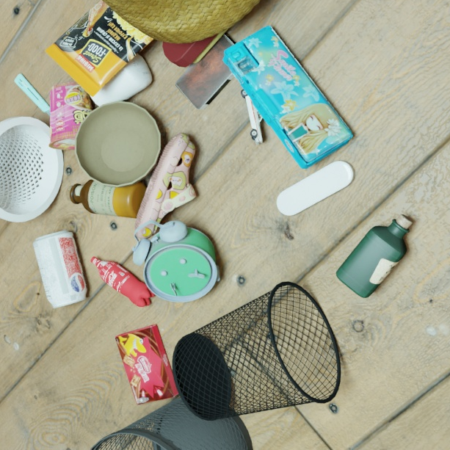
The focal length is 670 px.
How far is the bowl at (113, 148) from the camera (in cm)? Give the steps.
Endpoints: (75, 144), (162, 144)
Actual size ≈ 15.2 cm
Size in the image = 162 - 75 = 87 px
Depth = focal length · actual size / size in the image = 670 · 15.2 / 87 = 117.1 cm
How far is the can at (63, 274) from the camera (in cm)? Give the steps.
Endpoints: (52, 233), (70, 304)
Actual size ≈ 14.1 cm
Size in the image = √((70 - 52)² + (304 - 233)²) = 73 px
Depth = focal length · actual size / size in the image = 670 · 14.1 / 73 = 129.4 cm
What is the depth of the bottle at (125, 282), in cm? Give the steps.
Endpoints: (91, 258), (150, 302)
Actual size ≈ 13.7 cm
Size in the image = √((150 - 91)² + (302 - 258)²) = 74 px
Depth = focal length · actual size / size in the image = 670 · 13.7 / 74 = 124.0 cm
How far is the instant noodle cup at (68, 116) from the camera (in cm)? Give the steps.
Endpoints: (70, 83), (72, 149)
Actual size ≈ 12.4 cm
Size in the image = √((72 - 70)² + (149 - 83)²) = 66 px
Depth = focal length · actual size / size in the image = 670 · 12.4 / 66 = 125.9 cm
